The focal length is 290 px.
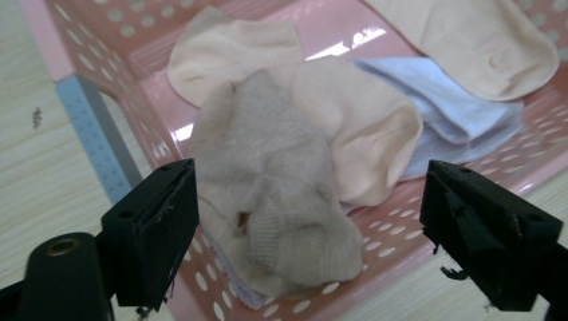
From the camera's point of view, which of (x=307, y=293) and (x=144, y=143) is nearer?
(x=307, y=293)

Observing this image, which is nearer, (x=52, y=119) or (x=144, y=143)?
(x=144, y=143)

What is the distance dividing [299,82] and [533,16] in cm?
17.7

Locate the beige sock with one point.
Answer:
[275, 194]

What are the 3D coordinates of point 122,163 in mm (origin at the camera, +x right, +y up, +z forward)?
(-69, -1, 123)

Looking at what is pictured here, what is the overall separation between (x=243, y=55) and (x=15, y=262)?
0.209m

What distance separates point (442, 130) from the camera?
0.605ft

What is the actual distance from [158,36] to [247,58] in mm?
66

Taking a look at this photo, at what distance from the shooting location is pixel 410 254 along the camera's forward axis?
11.8cm

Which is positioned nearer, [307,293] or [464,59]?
[307,293]

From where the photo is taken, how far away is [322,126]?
189 mm

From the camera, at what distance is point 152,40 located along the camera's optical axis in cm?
21.0

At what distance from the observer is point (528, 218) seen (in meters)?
0.061

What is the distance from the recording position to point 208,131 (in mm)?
190

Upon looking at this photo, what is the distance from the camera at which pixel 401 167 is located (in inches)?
7.00

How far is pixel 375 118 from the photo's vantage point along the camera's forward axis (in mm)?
183

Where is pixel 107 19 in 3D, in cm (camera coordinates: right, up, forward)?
(-11.0, 8.8, 17.9)

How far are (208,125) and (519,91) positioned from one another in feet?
0.718
